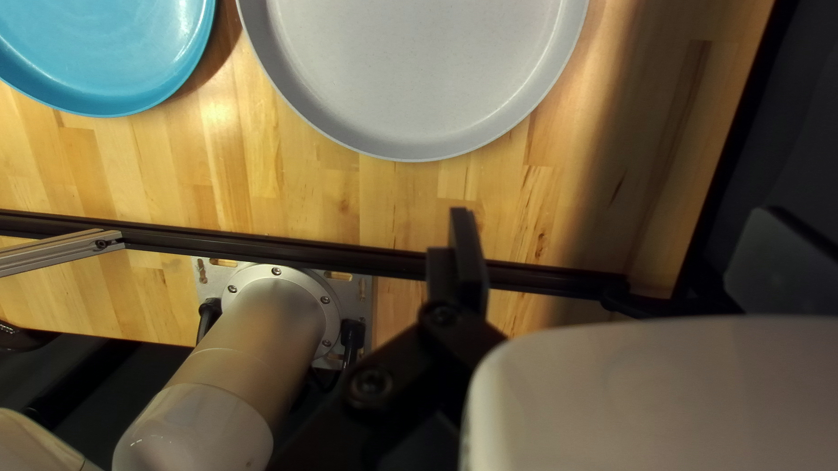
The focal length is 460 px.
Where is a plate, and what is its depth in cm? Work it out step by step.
Location: (414, 76)
Endpoints: (272, 80), (555, 80)
Size in the image = 555 - 272 = 283 px
Physical size ≈ 21.5 cm
Distance = focal length × physical size / size in the image = 460 × 21.5 / 283 = 34.9 cm
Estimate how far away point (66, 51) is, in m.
0.389
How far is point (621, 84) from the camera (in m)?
0.356
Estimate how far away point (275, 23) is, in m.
0.358
